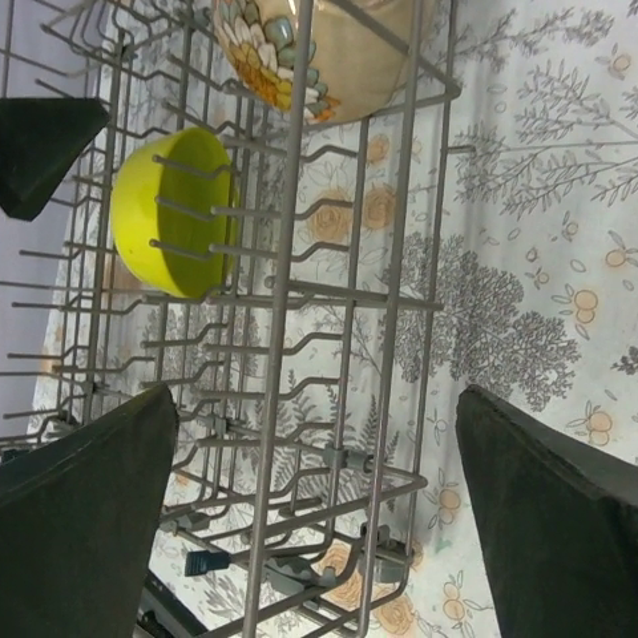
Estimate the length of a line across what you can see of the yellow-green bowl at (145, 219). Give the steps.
True size ≈ 9.5 cm
Edges: (173, 134), (173, 295)
Size in the image = 295 − 134 = 161 px
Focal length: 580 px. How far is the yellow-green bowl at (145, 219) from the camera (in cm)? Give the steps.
Depth = focal length × true size / size in the image = 580 × 9.5 / 161 = 34.2 cm
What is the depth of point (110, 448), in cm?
10.3
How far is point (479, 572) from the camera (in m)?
0.312
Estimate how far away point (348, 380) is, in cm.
37.7
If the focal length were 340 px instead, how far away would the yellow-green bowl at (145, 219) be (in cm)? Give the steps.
Depth = focal length × true size / size in the image = 340 × 9.5 / 161 = 20.1 cm
